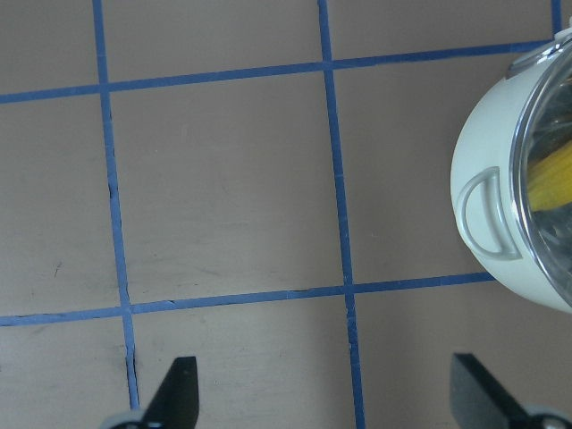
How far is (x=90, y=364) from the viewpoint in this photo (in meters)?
0.443

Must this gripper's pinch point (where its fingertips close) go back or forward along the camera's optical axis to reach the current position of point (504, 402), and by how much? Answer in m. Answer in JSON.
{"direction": "back", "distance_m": 0.048}

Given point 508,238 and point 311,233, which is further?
point 311,233

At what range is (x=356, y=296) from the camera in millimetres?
436

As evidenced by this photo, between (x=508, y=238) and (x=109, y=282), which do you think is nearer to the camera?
(x=508, y=238)

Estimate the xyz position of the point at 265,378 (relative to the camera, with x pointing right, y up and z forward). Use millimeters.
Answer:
(-26, -175, 439)

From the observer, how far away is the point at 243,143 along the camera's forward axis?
43.6cm

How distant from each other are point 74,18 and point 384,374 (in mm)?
501

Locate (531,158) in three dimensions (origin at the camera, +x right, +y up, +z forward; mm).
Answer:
(222, 51, 379)

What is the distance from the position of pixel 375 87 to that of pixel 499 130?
14.9cm

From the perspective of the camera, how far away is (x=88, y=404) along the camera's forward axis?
44.3 centimetres

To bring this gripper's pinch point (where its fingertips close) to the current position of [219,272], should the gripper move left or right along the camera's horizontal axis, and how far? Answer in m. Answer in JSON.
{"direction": "left", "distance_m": 0.087}

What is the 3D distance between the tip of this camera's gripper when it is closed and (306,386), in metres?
0.305

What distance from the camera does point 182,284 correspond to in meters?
0.439

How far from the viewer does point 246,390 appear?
0.440m

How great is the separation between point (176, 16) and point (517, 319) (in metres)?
0.481

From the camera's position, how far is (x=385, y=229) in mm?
435

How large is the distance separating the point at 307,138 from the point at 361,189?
0.255ft

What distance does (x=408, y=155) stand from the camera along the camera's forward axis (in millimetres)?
434

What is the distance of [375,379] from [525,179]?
10.06 inches

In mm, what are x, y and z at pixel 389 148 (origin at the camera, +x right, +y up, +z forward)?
(104, 68, 434)

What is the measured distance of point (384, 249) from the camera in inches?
17.14

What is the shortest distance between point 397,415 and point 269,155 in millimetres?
307

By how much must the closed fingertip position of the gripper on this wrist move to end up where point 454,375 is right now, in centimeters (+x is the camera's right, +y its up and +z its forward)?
(4.5, 0.2, -1.8)
